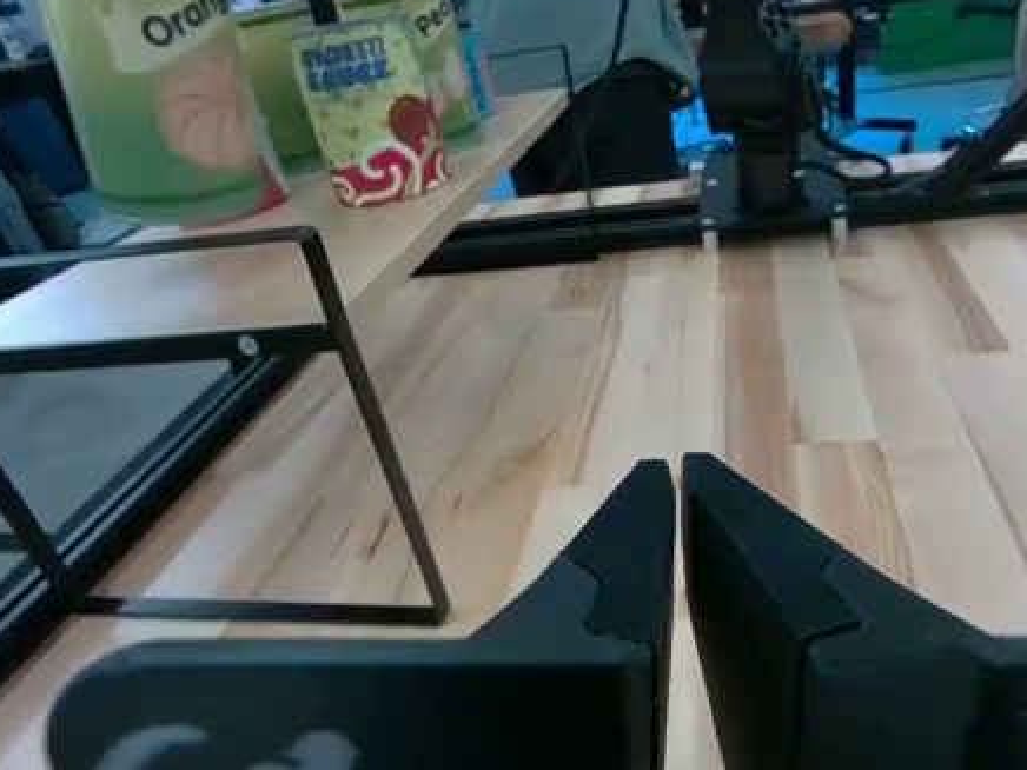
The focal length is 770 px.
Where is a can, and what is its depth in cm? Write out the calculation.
Pixel: (135, 3)
Edges: (66, 100), (238, 52)
Size in the image = √((238 − 66)² + (100 − 52)²) = 179 px
Physical size ≈ 6.4 cm
Depth = focal length × physical size / size in the image = 770 × 6.4 / 179 = 27.5 cm
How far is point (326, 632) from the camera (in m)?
0.34
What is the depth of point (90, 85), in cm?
27.6
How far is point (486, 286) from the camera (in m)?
0.66
